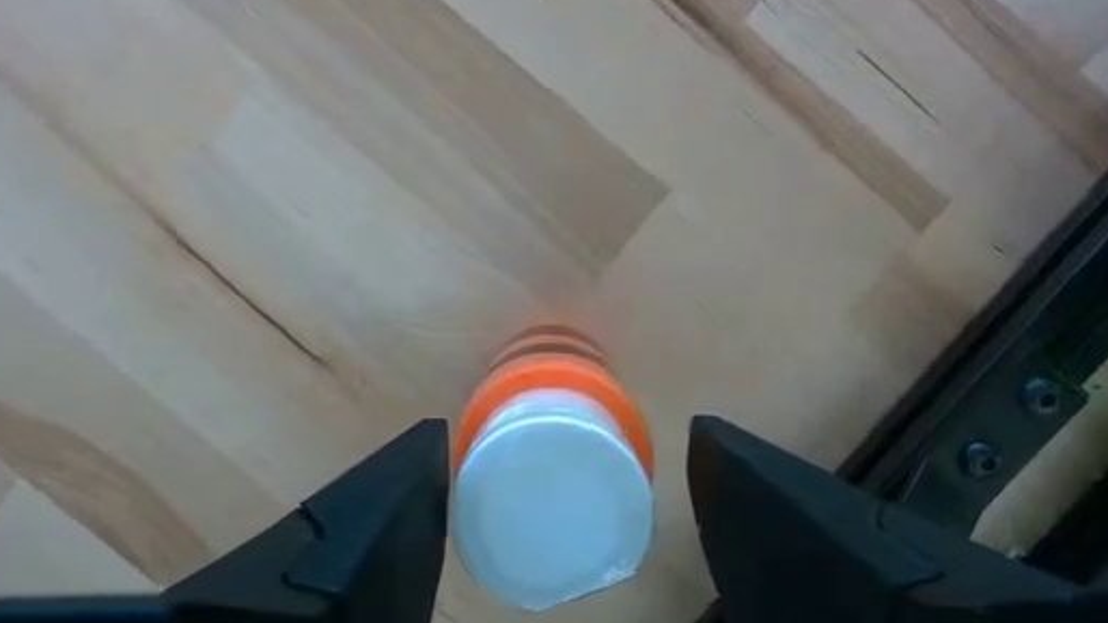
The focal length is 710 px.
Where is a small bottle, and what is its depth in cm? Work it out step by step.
Pixel: (552, 514)
Edge pixels: (455, 467), (652, 467)
Span in the image = 652 - 455 = 197 px
Physical span ≈ 2.6 cm
Depth = focal length × physical span / span in the image = 710 × 2.6 / 197 = 9.4 cm
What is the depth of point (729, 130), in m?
0.177
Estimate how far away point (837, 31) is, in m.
0.173
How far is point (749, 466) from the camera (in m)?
0.085
